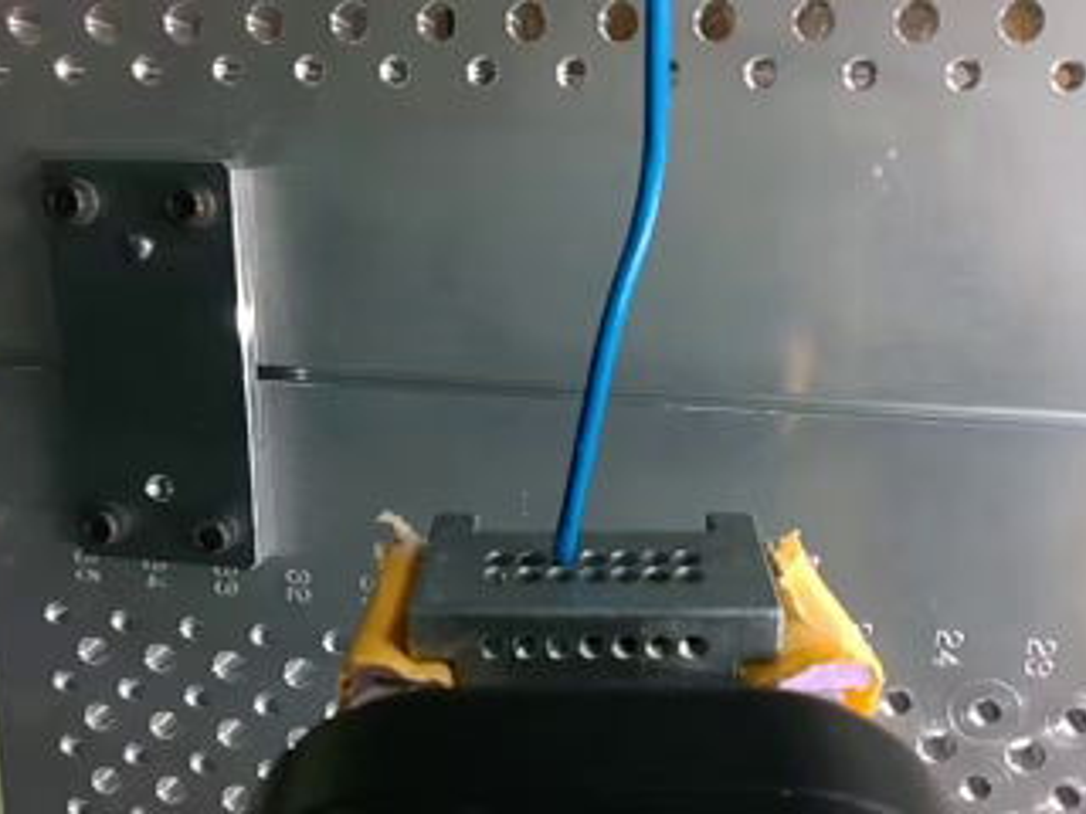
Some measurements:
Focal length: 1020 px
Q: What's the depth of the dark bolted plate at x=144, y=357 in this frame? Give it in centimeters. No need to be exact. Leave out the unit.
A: 25
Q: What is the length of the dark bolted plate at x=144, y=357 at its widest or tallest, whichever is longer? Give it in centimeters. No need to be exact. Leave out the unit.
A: 10
